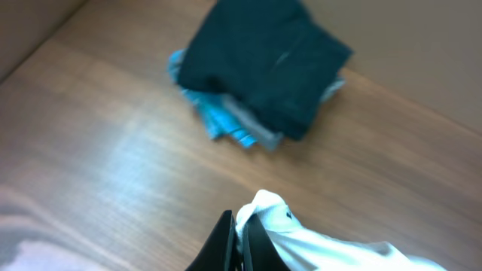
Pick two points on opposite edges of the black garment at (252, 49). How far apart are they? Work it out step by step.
Actual size ≈ 24.1 cm
Endpoints: (202, 25), (327, 85)
Apparent size = √((327 − 202)² + (85 − 25)²) = 139 px
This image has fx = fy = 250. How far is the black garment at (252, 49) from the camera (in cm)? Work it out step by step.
Distance from the camera = focal length × actual size ÷ apparent size = 250 × 24.1 ÷ 139 = 43.3 cm
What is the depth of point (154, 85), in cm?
49.8
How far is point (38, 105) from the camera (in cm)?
44.4
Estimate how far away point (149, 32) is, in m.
0.541
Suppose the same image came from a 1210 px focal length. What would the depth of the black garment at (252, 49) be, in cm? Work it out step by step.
Distance from the camera = focal length × actual size ÷ apparent size = 1210 × 24.1 ÷ 139 = 209.8 cm
